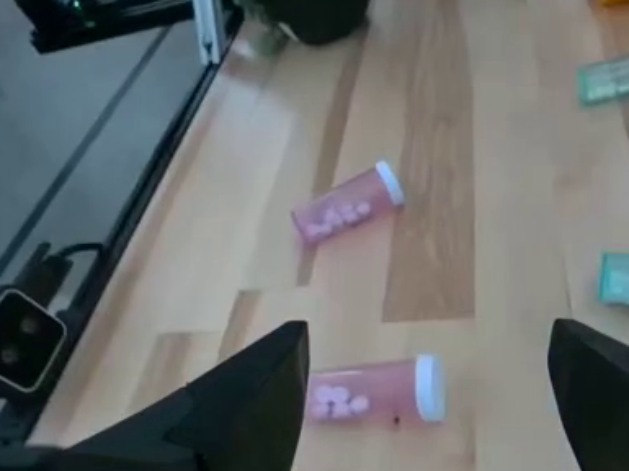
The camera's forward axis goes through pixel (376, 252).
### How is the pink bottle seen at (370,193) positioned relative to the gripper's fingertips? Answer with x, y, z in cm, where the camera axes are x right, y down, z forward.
(-1.8, -5.3, 19.6)

